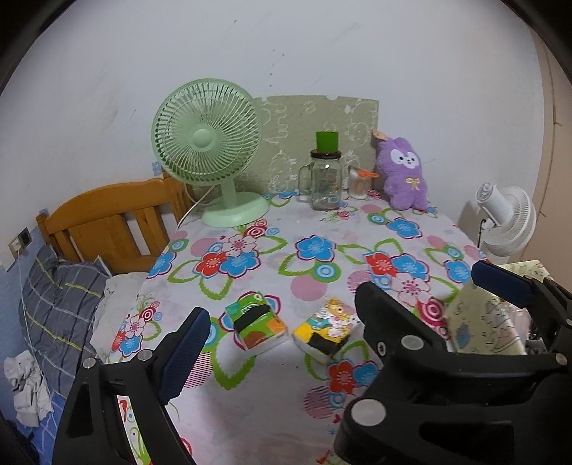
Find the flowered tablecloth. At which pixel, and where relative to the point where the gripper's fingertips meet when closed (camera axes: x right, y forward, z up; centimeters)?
[250, 272], offset (-6.1, 22.2, -0.2)

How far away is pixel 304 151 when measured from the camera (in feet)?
1.857

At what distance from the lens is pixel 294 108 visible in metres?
0.494

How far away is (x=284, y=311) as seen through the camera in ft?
0.938

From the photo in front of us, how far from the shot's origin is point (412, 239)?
39.9 centimetres

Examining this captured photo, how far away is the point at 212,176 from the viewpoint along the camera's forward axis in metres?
0.390

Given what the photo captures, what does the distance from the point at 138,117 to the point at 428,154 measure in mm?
904

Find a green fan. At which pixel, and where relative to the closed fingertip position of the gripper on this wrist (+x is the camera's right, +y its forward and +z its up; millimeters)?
[211, 150], offset (-134, 211, 208)

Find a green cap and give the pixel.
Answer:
(327,142)

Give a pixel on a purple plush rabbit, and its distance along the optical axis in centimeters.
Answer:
(404, 175), 48.4 centimeters

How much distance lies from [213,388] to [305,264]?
0.776 ft

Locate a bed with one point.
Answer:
(64,297)

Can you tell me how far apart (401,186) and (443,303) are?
1.092 ft

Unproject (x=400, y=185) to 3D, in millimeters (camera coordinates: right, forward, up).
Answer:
(284, 490, 164)

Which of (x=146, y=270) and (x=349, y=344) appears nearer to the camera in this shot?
(x=349, y=344)

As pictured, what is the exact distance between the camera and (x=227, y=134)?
1.094 ft

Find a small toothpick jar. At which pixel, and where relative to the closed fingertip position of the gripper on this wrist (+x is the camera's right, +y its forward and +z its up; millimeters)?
(359,184), offset (189, 413, 207)

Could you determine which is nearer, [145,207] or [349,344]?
[349,344]

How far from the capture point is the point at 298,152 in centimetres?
56.8

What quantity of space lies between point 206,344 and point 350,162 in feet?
1.898

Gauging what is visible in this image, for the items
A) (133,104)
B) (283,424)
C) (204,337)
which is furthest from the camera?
(133,104)

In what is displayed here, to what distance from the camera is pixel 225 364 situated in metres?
0.222

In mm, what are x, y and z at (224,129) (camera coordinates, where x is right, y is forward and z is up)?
(-110, 326, 207)
